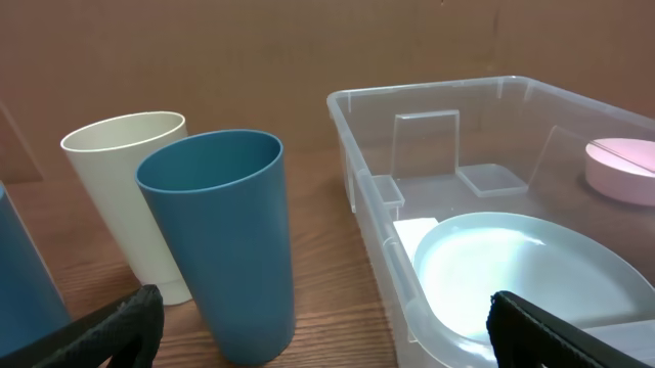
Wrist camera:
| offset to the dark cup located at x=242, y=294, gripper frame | Left: 2.2 inches, down: 3.4 inches, forward: 3.6 inches |
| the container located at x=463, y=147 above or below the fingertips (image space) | Above |
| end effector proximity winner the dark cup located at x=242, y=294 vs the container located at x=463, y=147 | The dark cup |
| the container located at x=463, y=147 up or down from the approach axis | Down |
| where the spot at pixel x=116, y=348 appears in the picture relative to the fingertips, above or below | Below |
